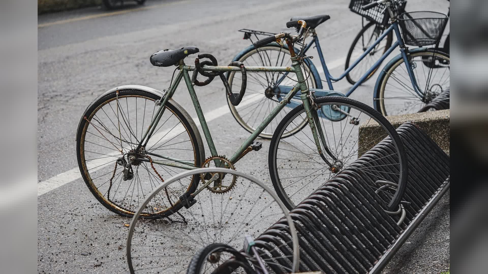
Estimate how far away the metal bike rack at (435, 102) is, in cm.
477.0
